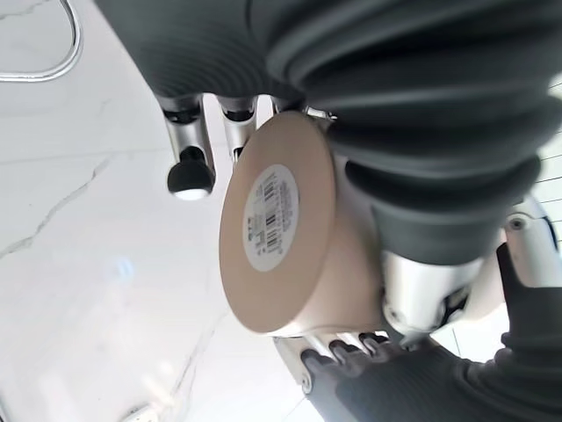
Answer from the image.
Checking: how far is the point at (133, 68) from my camera right now?
[a] 27.4 inches [b] 43.2 inches
a
Range to the point at (352, 142)?
[a] 0.2 inches [b] 0.5 inches [c] 2.5 inches [d] 1.2 inches
c
Checking: how far is the point at (181, 367) from my camera right now?
[a] 25.6 inches [b] 54.9 inches [c] 11.9 inches
a
Between the point at (255, 244) and the point at (10, 367), what's closest to the camera?
[a] the point at (10, 367) [b] the point at (255, 244)
b
Please tell me the depth of the point at (59, 80) as seen from the camera.
[a] 43.5 inches [b] 23.1 inches [c] 81.8 inches [d] 153.9 inches
b
How far is the point at (59, 80) away from the point at (133, 68)?
[a] 4.1 inches [b] 6.8 inches
b
Please estimate how far the point at (255, 244) lies from the point at (234, 77).
[a] 2.3 inches [b] 5.0 inches [c] 7.4 inches [d] 3.4 inches
a
Along the viewing direction, how far away is the point at (234, 77)?
[a] 1.8 inches [b] 3.2 inches
b
